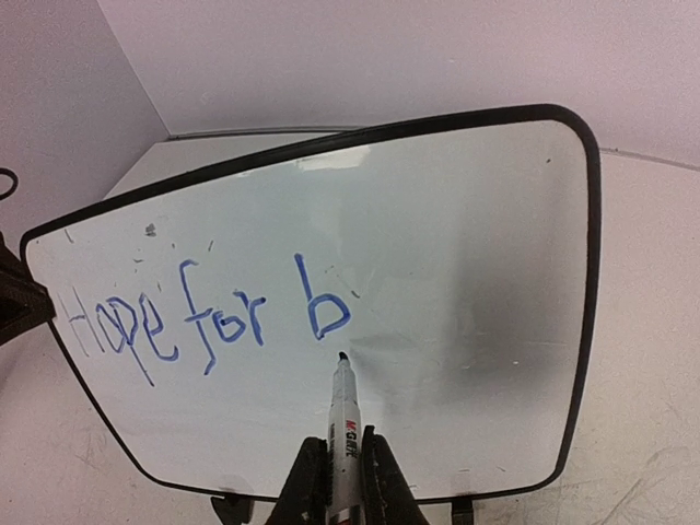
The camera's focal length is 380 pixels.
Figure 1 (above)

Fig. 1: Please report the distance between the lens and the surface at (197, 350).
166 mm.
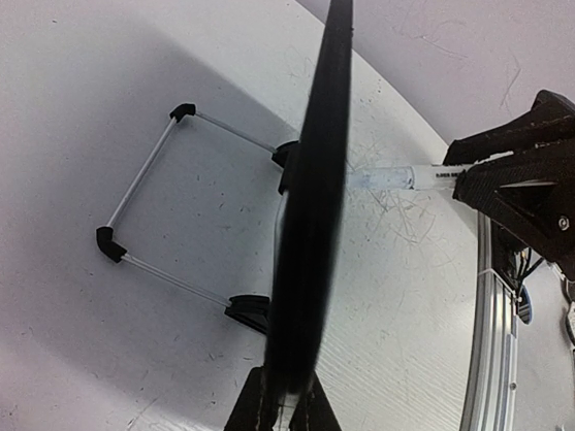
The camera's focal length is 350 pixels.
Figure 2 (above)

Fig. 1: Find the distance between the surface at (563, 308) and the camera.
128 mm.
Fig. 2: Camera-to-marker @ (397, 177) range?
133 mm.
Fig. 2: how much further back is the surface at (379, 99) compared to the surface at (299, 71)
100 mm.
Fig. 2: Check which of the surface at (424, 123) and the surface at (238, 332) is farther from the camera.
The surface at (424, 123).
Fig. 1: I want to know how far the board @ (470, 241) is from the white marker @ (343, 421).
74 mm.
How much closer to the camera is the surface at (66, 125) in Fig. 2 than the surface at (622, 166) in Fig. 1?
121 mm.
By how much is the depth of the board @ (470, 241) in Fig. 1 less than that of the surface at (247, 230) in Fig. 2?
166 mm.
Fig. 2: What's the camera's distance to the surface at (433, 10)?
544 mm.
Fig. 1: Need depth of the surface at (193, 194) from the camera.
136 mm.
